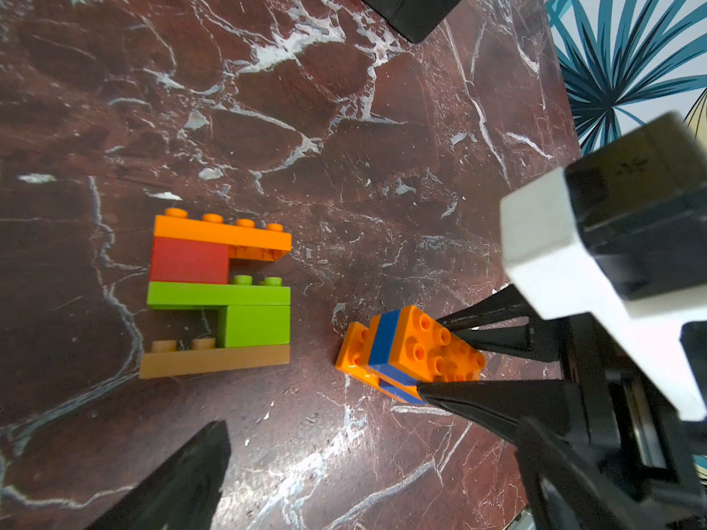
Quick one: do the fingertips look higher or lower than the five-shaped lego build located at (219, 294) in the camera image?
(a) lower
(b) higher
a
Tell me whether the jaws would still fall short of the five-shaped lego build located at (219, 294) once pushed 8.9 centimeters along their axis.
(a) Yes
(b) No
b
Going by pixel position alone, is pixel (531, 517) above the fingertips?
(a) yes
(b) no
b
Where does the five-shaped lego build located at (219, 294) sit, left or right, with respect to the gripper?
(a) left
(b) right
a
